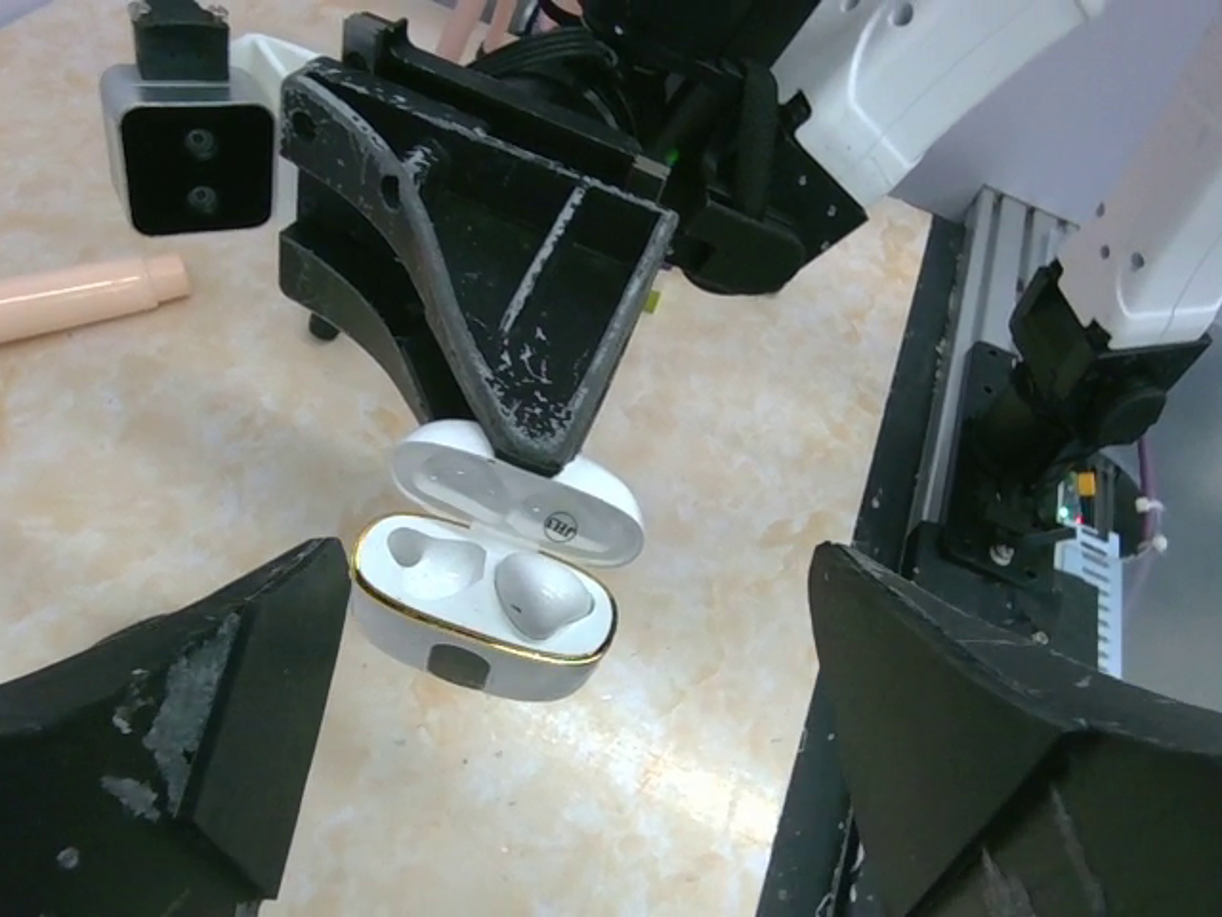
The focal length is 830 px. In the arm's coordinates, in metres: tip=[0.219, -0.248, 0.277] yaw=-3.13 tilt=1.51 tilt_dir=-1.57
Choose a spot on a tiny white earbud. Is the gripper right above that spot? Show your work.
Tiny white earbud: pixel (543, 593)
Going straight down, the gripper lands at: (564, 586)
Offset right in the image ≈ -0.004 m
Offset up in the image ≈ -0.002 m
Image right, in the arm's axes = (cos(yaw), sin(yaw)) = (cos(-3.13), sin(-3.13)) = (-1.000, -0.012)
Image up, in the arm's axes = (-sin(yaw), cos(yaw)) = (0.012, -1.000)
Move = offset right * image right + offset up * image up = -0.004 * (-1.000, -0.012) + (-0.002) * (0.012, -1.000) = (0.004, 0.002) m
New position = tip + move = (0.219, -0.248) + (0.004, 0.002) = (0.223, -0.246) m
Distance to move = sqrt(0.004^2 + 0.002^2) = 0.004 m
Lined up (within 0.02 m)? 0.004 < 0.02, so yes
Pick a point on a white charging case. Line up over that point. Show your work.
White charging case: pixel (424, 606)
Going straight down, the gripper lands at: (564, 586)
Offset right in the image ≈ -0.026 m
Offset up in the image ≈ -0.004 m
Image right, in the arm's axes = (cos(yaw), sin(yaw)) = (cos(-3.13), sin(-3.13)) = (-1.000, -0.012)
Image up, in the arm's axes = (-sin(yaw), cos(yaw)) = (0.012, -1.000)
Move = offset right * image right + offset up * image up = -0.026 * (-1.000, -0.012) + (-0.004) * (0.012, -1.000) = (0.026, 0.004) m
New position = tip + move = (0.219, -0.248) + (0.026, 0.004) = (0.245, -0.244) m
Distance to move = sqrt(0.026^2 + 0.004^2) = 0.026 m
Already lined up (within 0.02 m)? 0.026 >= 0.02, so no
